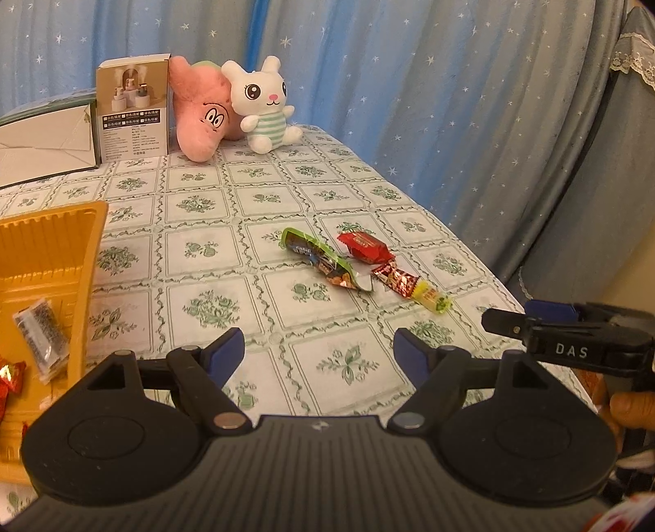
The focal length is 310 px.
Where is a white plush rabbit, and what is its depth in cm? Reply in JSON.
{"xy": [258, 96], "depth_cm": 47.2}
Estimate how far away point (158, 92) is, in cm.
41.0
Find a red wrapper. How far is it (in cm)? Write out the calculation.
Pixel: (369, 250)
Edges: (359, 260), (372, 235)
Size in the image = sqrt((372 - 359)^2 + (260 - 235)^2) = 28 px
True size ≈ 3.1 cm
Distance = focal length * true size / size in the image = 310 * 3.1 / 28 = 34.3 cm
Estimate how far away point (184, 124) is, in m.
0.462
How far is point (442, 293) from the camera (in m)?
0.343
